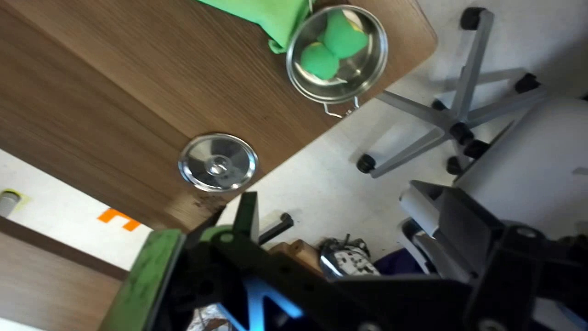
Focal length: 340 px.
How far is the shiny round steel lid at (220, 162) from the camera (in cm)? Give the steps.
True size ≈ 9.8 cm
Endpoints: (178, 162), (257, 162)
Apparent size = 257 - 178 = 79 px
Distance from the camera = focal length · true size / apparent size = 340 · 9.8 / 79 = 42.2 cm
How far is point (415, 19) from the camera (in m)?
0.338
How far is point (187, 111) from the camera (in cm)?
38.1
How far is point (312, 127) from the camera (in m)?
0.407
